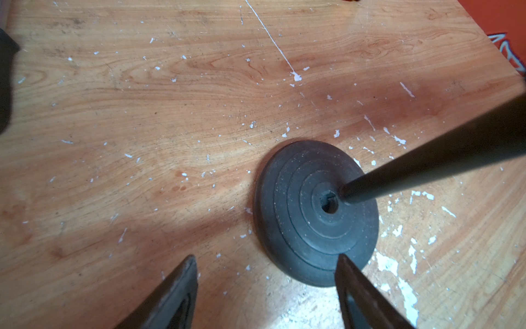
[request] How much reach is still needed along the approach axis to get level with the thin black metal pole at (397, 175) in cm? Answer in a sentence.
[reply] In the pointing direction, the distance still to close between the jaws and the thin black metal pole at (397, 175) is 1.3 cm.
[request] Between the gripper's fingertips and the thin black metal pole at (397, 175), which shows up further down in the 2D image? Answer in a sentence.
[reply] The gripper's fingertips are further down in the 2D image.
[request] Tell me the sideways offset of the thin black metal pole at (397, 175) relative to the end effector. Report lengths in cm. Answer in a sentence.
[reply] Relative to the jaws, the side-to-side position of the thin black metal pole at (397, 175) is 6.2 cm to the right.
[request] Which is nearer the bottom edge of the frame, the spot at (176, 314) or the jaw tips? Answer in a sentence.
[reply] The spot at (176, 314) is closer to the bottom edge than the jaw tips.
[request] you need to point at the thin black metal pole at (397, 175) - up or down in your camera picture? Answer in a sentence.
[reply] From the wrist cam's viewpoint, getting the tool on the thin black metal pole at (397, 175) means going up.
